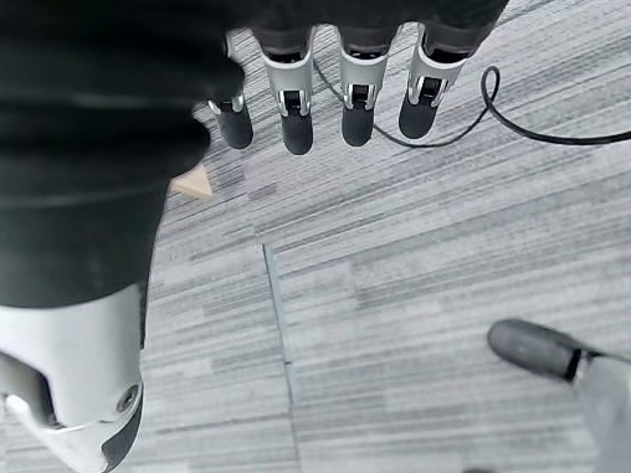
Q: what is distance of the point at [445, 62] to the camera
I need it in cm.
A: 14.0 centimetres from the camera.
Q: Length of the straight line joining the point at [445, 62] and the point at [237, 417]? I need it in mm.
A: Best guess: 772 millimetres.
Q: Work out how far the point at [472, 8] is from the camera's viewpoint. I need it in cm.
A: Around 8.4 centimetres.
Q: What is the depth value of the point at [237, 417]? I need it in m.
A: The camera is 0.761 metres from the point at [237, 417].
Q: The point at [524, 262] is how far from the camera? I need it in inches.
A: Its depth is about 23.5 inches.
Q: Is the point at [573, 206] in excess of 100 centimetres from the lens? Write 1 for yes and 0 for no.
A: 0
